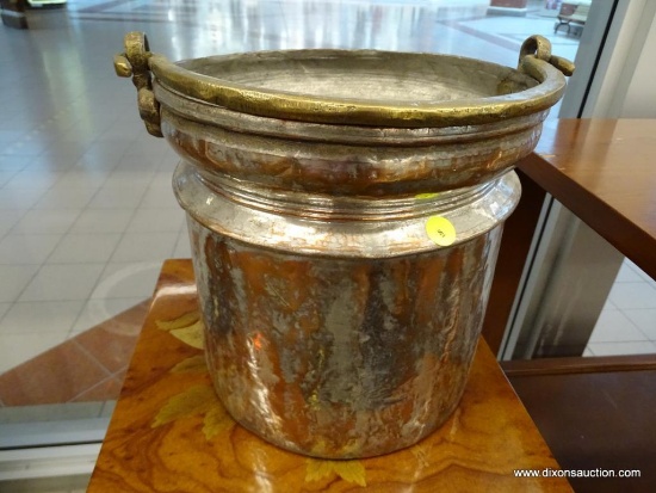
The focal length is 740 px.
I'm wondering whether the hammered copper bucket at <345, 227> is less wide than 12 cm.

nope

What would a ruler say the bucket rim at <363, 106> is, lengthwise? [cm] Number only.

24.2

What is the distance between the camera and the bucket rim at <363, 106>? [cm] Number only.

43.1

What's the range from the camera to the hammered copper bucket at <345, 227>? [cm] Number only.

49.4

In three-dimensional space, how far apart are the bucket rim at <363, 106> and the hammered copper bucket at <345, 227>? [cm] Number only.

9.3

